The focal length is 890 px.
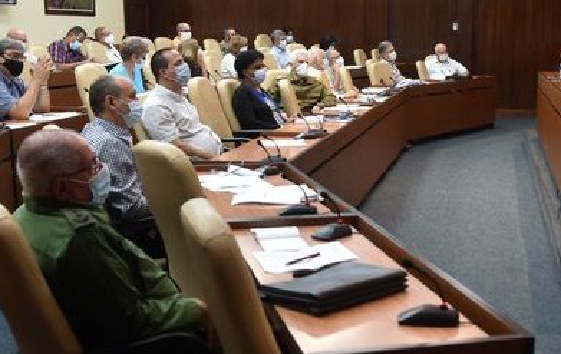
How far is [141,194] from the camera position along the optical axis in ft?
12.4

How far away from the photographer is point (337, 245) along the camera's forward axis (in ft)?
8.18

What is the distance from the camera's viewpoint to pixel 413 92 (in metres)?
9.62

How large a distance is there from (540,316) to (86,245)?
2.51 metres

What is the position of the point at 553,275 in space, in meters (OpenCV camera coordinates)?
(1.43, 0.52, 4.59)

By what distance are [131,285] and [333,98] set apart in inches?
223

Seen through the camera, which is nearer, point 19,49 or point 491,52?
point 19,49

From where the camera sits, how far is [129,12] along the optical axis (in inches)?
574

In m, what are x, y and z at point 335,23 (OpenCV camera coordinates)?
(0.88, -2.46, 14.35)

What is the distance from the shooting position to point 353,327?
1.87 meters

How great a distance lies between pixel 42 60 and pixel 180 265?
3.11 meters

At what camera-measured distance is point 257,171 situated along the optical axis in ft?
12.4

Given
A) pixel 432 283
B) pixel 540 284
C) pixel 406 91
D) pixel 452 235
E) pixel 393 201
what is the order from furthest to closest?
pixel 406 91
pixel 393 201
pixel 452 235
pixel 540 284
pixel 432 283

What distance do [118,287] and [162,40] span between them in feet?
36.1

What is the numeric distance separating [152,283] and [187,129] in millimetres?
2356

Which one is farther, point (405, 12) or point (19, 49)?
point (405, 12)

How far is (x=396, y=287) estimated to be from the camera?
2.09 metres

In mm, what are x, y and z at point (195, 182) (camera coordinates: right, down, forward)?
(-260, 19, 2775)

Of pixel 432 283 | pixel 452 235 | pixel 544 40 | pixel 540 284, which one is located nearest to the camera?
pixel 432 283

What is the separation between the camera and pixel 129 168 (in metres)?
3.75

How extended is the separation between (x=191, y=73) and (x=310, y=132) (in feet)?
10.7

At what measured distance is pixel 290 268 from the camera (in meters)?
2.28

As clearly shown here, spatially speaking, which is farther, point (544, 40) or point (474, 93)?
point (544, 40)
